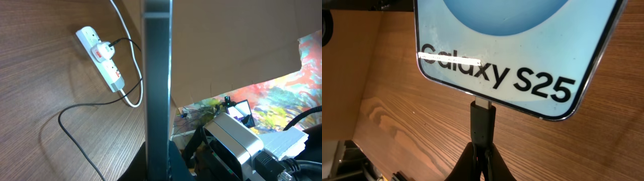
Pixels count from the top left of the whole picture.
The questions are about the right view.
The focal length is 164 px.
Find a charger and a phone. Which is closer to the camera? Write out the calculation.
Charger: pixel (482, 123), depth: about 8.3 cm
Phone: pixel (513, 40), depth: about 5.5 cm
Depths: 5.5 < 8.3
Closer to the camera: phone
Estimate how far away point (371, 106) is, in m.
0.674
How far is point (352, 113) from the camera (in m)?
0.731
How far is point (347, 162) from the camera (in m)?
2.084
